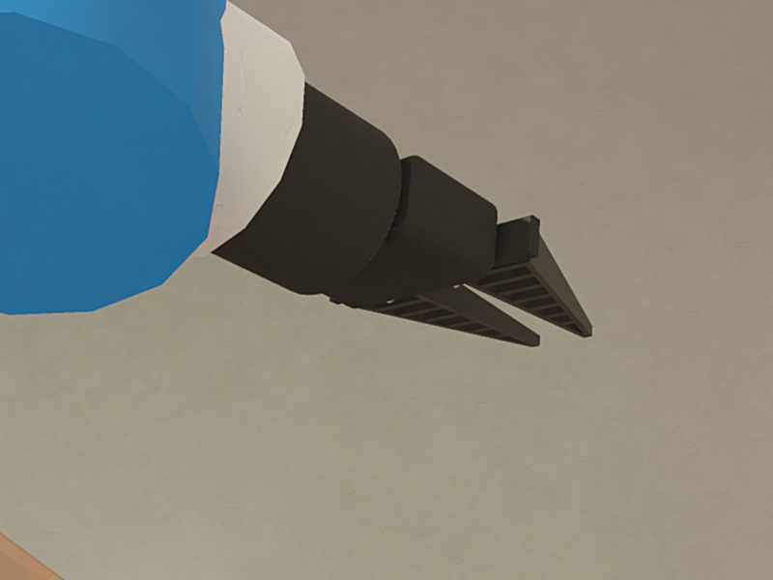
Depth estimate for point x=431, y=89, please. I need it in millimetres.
2486
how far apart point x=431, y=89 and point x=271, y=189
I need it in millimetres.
2140
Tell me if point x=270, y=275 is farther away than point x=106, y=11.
Yes
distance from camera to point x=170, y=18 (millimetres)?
325
